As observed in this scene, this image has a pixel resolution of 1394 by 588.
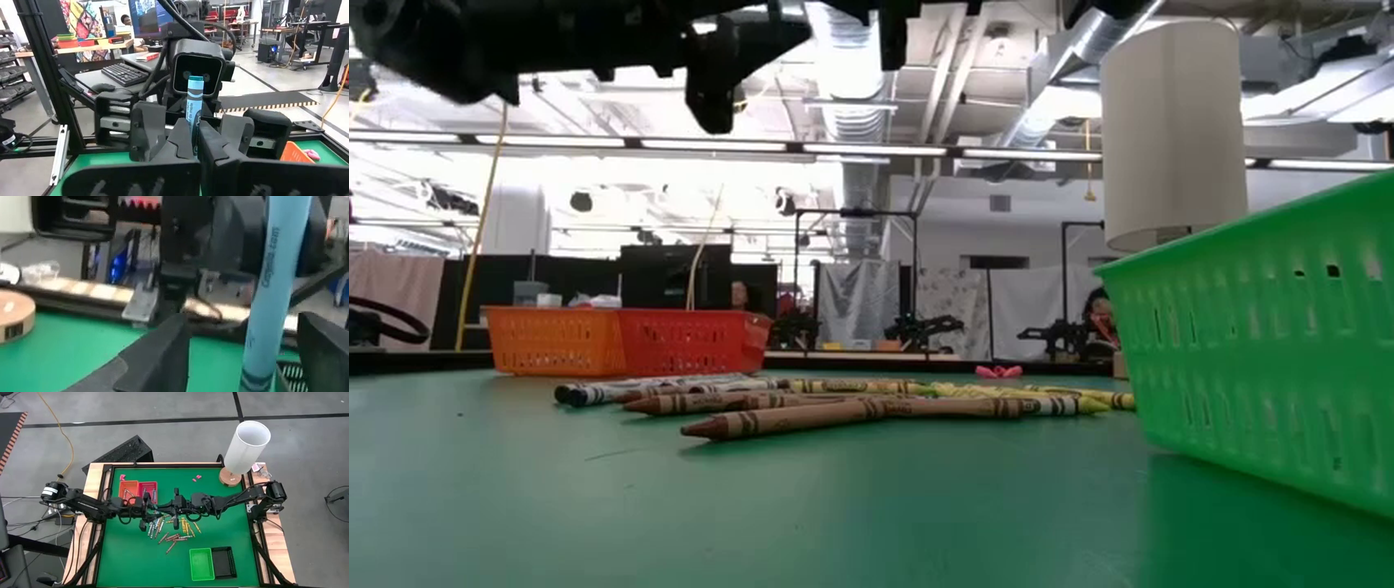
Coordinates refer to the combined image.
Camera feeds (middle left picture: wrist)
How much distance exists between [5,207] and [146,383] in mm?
461

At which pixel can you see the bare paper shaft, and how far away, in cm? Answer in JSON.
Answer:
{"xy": [277, 257], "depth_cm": 7.9}

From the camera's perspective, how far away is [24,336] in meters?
0.56

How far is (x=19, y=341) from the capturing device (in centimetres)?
54.2

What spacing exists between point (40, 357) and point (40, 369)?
0.03 metres

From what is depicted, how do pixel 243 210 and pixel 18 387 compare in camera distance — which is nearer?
pixel 243 210

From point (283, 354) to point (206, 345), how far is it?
0.15 m

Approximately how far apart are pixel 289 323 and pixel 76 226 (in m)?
0.69

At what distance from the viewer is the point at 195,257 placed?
14.6 cm

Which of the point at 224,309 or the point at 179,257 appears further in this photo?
the point at 224,309

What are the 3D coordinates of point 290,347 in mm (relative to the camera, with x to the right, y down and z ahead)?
(225, 103, 649)

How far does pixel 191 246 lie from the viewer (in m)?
0.15

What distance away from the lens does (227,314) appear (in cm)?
74.4

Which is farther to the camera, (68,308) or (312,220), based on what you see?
(68,308)

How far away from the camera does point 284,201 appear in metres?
0.07

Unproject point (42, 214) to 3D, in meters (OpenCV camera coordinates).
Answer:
(-0.058, -0.036, 0.156)

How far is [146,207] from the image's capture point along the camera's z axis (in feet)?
0.52

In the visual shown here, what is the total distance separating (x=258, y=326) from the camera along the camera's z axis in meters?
0.09
